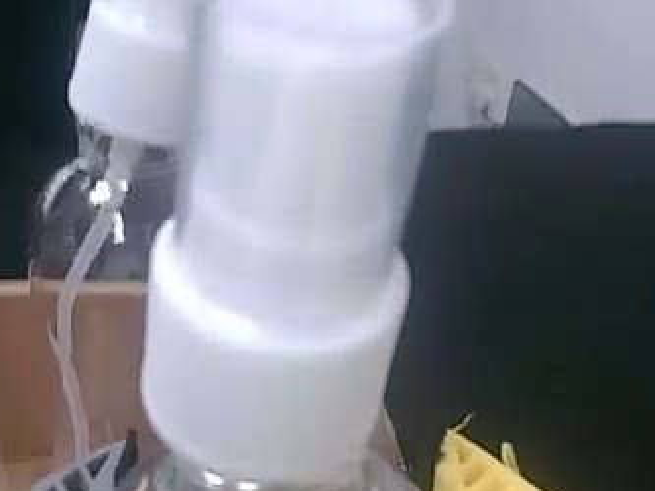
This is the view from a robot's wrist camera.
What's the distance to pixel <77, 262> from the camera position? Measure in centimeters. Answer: 15.3 centimeters
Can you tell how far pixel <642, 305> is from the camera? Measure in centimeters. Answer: 33.0 centimeters
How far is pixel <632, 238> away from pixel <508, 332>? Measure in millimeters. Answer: 94 millimeters
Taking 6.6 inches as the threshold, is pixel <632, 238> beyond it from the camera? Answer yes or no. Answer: yes
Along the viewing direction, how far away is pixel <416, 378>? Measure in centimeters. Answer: 28.3 centimeters
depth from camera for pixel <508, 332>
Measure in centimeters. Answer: 30.7 centimeters
